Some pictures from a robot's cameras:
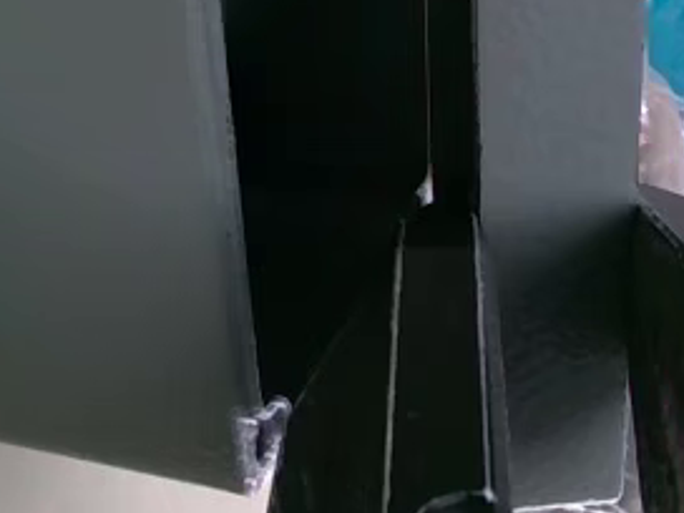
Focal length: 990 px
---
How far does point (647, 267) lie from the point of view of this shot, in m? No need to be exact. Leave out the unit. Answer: 0.08
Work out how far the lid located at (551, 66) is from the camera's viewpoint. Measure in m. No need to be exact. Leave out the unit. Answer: 0.08
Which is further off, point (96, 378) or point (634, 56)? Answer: point (96, 378)
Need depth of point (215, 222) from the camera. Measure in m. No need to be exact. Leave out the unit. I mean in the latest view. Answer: 0.09
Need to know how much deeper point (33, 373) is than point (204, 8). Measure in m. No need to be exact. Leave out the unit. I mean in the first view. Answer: 0.02
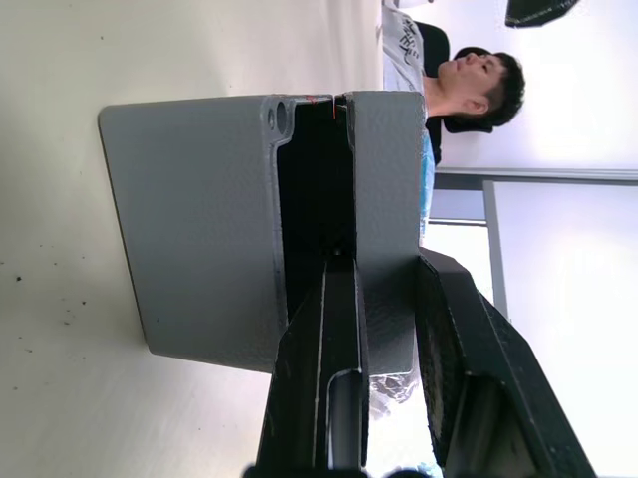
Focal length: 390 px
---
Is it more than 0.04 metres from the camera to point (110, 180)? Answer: yes
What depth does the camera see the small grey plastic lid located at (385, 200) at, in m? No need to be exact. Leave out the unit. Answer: 0.09
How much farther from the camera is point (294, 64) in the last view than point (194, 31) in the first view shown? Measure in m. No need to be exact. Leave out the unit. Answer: 0.16
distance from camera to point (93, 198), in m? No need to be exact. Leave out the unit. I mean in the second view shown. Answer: 0.09
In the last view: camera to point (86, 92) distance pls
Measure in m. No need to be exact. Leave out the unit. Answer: 0.09
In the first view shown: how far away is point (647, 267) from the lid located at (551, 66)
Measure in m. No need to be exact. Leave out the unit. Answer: 0.02
